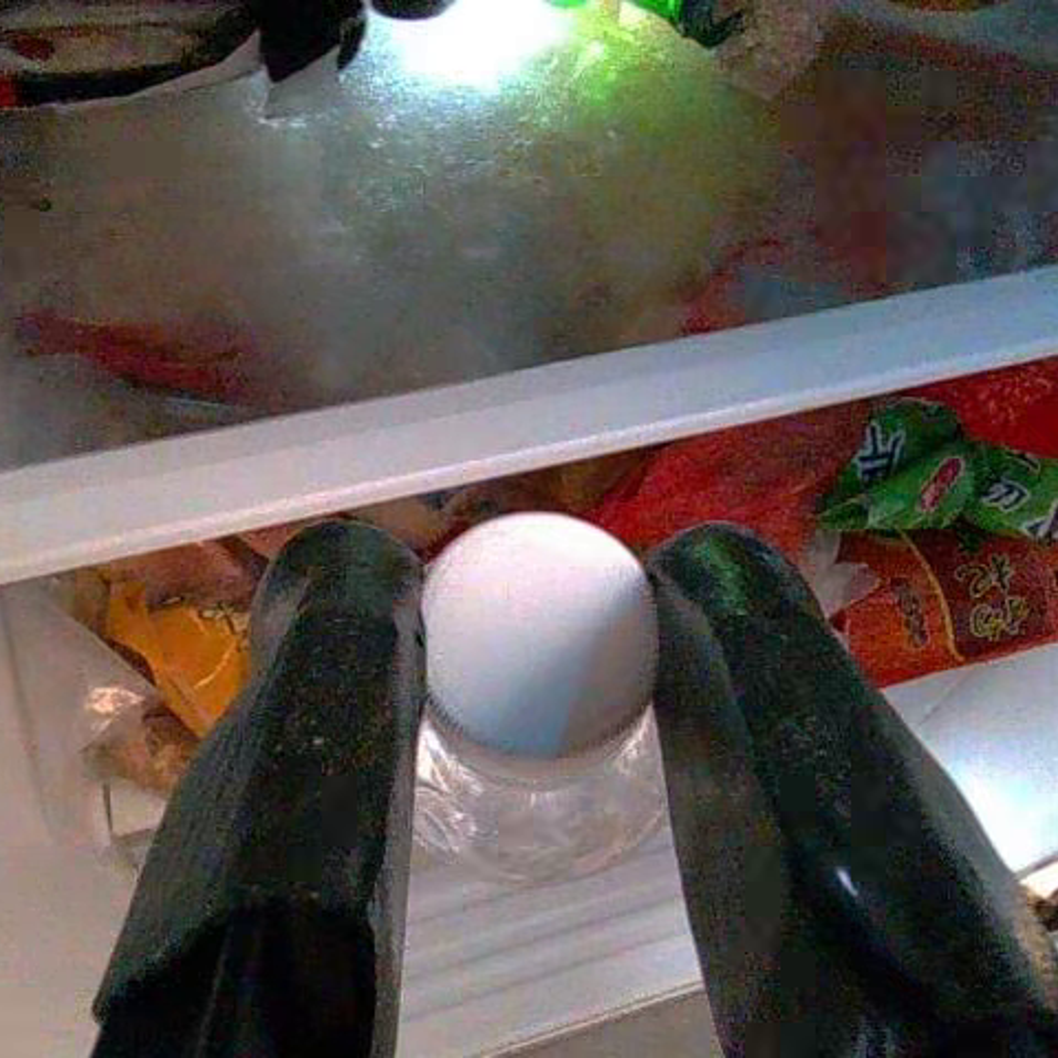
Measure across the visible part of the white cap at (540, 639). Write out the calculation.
Physical size ≈ 2.6 cm
Opposite edges: (540, 514), (540, 759)
Size in the image = 759 - 514 = 245 px
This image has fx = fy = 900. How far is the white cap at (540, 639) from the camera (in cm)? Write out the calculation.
Depth = focal length * physical size / size in the image = 900 * 2.6 / 245 = 9.6 cm
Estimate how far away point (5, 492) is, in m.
0.254
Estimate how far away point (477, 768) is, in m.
0.097
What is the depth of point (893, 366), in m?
0.303
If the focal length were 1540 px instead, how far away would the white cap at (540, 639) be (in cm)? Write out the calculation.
Depth = focal length * physical size / size in the image = 1540 * 2.6 / 245 = 16.3 cm
